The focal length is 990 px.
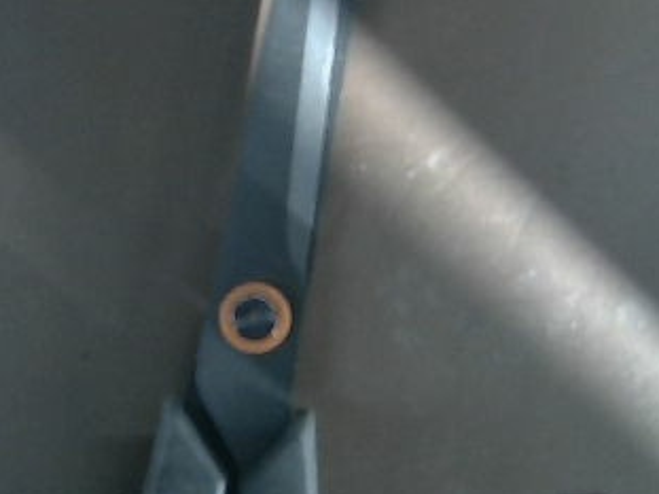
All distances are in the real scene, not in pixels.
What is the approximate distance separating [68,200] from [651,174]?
0.088m

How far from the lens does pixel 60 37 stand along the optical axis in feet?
0.482

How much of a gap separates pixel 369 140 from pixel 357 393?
0.039 m

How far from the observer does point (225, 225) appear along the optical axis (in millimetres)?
147

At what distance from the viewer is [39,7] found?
14.6 cm

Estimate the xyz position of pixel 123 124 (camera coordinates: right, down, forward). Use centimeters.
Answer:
(-3.1, -1.9, 14.9)

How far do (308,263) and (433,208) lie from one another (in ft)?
0.068

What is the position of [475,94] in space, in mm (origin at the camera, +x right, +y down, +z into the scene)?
(21, -22, 151)

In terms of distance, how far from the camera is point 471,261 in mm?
154

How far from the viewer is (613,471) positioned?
160mm

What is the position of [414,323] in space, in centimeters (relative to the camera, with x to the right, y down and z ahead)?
(1.3, 1.2, 15.5)

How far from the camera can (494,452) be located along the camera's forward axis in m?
0.159

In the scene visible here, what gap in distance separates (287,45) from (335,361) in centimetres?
4.9

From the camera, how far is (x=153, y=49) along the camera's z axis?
0.148 metres

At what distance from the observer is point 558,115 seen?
15.2 centimetres

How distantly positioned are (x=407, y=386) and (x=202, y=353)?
3.3 cm

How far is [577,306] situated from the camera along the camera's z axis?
15.6 centimetres
